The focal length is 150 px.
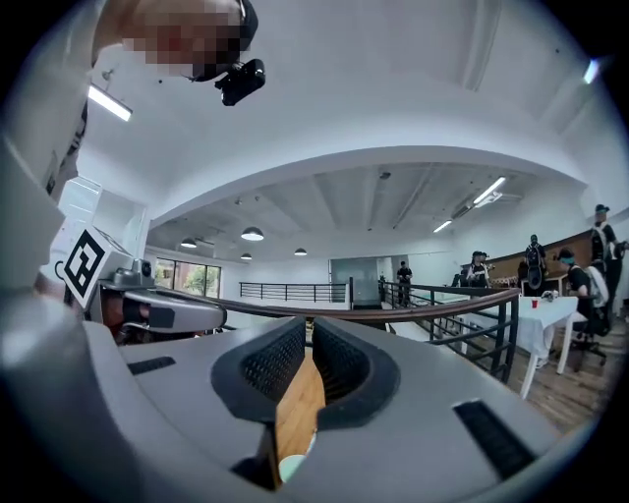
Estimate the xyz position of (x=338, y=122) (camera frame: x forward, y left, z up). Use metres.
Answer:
(1.154, -0.233, 1.188)

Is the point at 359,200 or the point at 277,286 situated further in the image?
the point at 277,286

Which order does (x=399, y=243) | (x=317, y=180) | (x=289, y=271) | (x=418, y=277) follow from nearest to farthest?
(x=317, y=180)
(x=418, y=277)
(x=399, y=243)
(x=289, y=271)

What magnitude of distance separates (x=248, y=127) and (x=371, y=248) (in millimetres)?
6044

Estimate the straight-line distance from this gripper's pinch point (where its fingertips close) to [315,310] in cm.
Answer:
93.5

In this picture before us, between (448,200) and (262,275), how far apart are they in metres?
8.336

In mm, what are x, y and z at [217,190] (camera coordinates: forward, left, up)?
(1487, 1112, 669)

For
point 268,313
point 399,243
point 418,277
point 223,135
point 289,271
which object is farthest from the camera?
point 289,271

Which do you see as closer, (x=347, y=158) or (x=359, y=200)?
(x=347, y=158)

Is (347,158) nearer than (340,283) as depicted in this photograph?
Yes

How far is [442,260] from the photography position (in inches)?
202.14

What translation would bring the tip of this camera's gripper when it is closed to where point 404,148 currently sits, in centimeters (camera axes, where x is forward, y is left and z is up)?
(85.9, -73.9, 85.6)

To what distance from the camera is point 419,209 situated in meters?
4.493

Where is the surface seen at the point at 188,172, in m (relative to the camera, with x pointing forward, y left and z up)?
(1.774, 1.972, 1.185)

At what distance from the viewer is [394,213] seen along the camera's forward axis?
508.3 cm

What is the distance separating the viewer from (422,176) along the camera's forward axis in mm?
2991

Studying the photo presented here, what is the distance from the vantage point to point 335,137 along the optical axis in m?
1.128

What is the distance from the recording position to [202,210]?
14.648ft

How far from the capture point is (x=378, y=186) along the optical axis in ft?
11.992

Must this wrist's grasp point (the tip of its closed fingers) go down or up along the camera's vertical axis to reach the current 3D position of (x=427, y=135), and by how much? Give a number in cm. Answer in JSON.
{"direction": "up", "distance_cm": 101.5}

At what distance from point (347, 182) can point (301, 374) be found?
3866mm

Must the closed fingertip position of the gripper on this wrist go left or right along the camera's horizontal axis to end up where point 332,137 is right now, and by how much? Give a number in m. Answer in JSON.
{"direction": "right", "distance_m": 0.173}

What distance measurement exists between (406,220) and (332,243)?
328.1 centimetres

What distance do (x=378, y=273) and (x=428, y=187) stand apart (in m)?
4.041

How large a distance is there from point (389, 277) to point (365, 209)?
10.786 ft

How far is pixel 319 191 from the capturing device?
12.943 feet

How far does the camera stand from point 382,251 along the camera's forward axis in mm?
6099
